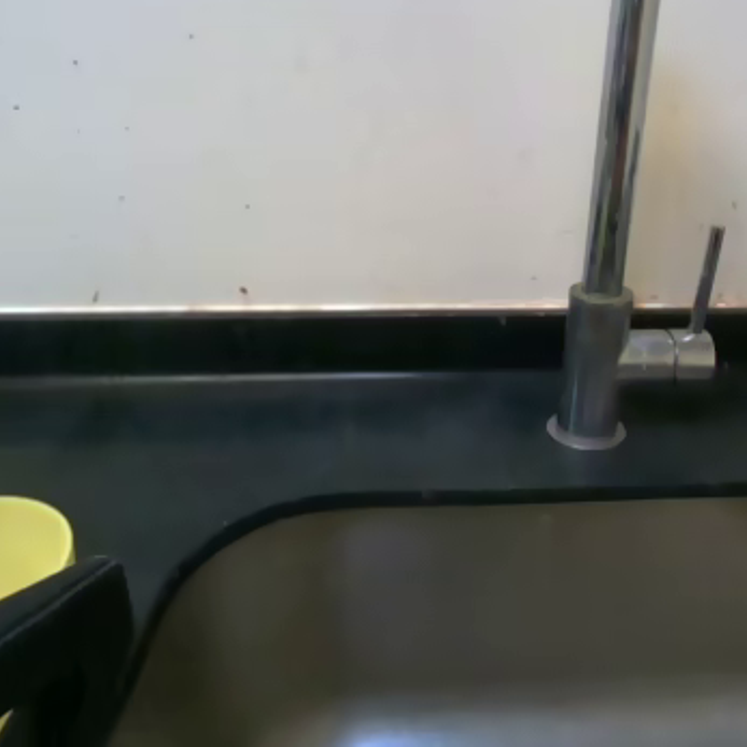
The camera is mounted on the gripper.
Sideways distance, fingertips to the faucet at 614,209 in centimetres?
Close to 5.4 centimeters to the right.

